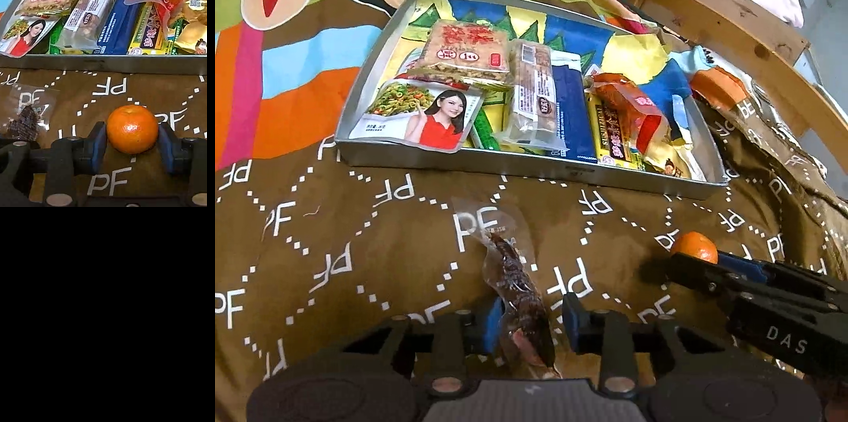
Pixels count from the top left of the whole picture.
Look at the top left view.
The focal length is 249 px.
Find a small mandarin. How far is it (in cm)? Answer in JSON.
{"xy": [132, 129], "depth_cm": 13.4}
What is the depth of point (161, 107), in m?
0.212
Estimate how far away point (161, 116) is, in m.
0.200
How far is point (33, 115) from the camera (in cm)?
23.9
